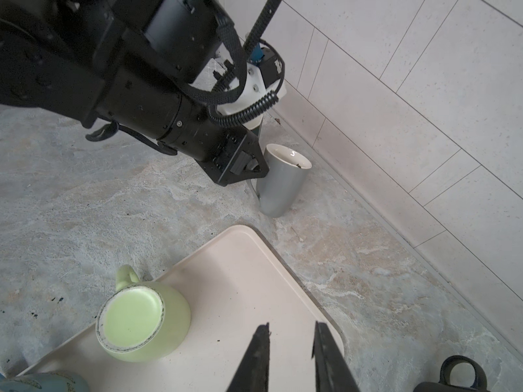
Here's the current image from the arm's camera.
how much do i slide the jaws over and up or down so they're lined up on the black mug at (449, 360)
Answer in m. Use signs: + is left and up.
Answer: [-0.26, -0.27]
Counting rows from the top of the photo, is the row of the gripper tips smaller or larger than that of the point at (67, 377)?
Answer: smaller
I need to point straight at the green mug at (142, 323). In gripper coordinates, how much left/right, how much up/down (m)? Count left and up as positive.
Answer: [+0.14, -0.10]
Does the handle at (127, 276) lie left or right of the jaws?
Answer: left
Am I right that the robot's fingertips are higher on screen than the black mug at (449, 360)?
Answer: yes
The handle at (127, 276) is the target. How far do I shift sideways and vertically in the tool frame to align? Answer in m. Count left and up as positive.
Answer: [+0.18, -0.08]
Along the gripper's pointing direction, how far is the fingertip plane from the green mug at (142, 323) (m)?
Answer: 0.09
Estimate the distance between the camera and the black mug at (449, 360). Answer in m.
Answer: 0.35
